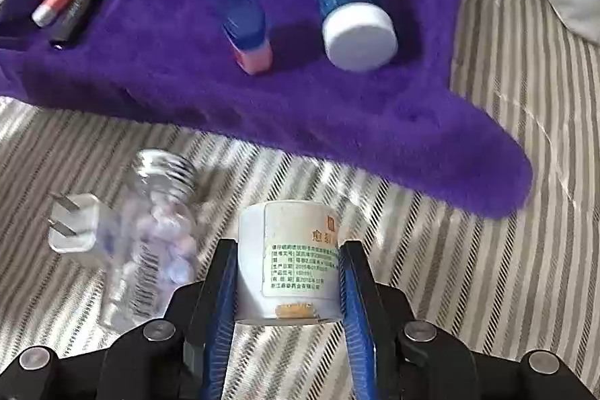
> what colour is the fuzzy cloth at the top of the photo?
the fuzzy cloth is purple.
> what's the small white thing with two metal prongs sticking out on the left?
it's a plug adapter, like a phone charger plug.
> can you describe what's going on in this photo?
a black and blue gripper is around a white container with a label in chinese characters, above a striped fabric surface. to its left are a clear bottle with pale pieces inside and a white plug adapter. a purple cloth with a few small items on it, including one with a round white cap, is spread across the top.
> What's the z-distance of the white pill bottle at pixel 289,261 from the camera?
9.9 centimetres
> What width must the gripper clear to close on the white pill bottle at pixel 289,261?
2.6 centimetres
